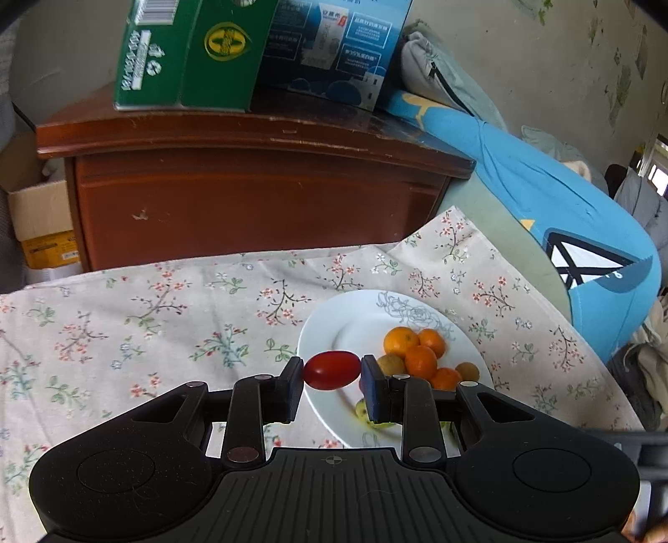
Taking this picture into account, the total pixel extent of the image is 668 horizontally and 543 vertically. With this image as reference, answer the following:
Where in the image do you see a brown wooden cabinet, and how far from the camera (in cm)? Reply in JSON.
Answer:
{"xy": [250, 200], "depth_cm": 29.2}

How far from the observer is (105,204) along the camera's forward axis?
8.50 inches

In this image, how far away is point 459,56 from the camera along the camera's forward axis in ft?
2.163

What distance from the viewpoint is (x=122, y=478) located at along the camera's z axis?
45 mm

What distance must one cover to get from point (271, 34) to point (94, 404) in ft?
1.782

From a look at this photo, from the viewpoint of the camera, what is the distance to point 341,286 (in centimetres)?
36.1

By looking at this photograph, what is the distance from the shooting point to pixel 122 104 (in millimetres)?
166

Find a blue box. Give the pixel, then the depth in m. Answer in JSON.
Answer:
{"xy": [334, 45], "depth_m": 0.389}

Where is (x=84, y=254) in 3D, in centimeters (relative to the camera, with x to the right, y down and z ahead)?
(-25.3, -3.5, 23.8)

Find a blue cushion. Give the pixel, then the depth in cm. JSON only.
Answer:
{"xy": [563, 208], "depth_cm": 28.0}

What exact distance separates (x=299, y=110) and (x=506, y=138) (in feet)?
0.894

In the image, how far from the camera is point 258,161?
0.865ft

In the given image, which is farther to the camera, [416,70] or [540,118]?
[540,118]

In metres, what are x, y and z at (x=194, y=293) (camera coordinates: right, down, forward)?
(-0.137, 0.004, 0.283)

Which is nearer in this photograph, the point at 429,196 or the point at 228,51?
the point at 228,51

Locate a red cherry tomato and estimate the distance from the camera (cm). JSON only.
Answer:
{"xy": [331, 370], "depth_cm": 14.3}

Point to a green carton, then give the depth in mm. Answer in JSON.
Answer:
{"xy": [188, 54], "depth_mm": 162}

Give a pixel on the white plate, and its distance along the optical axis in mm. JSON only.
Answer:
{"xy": [334, 321], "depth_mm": 303}

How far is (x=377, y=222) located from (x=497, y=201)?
166 millimetres

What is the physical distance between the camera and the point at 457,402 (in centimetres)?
9.2

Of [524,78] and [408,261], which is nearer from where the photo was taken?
[408,261]

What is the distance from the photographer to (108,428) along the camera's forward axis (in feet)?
0.197

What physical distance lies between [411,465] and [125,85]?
278 mm
